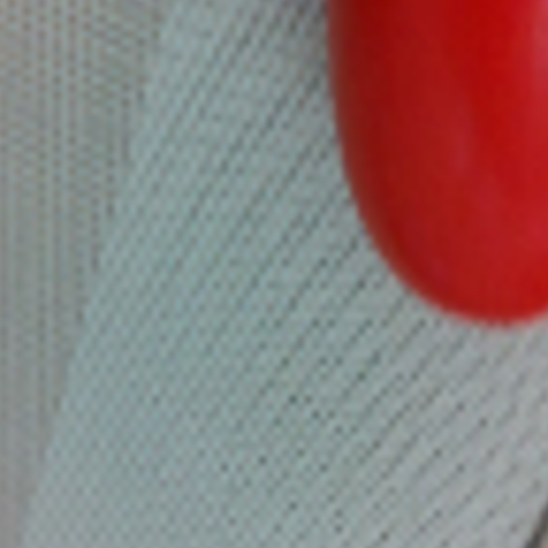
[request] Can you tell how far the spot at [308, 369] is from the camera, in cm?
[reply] ~19 centimeters
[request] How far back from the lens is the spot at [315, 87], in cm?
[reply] ~17 centimeters
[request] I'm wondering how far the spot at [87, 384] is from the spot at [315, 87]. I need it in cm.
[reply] ~7 centimeters
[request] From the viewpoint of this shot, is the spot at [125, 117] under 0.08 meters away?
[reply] no
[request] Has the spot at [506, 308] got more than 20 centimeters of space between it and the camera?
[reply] no
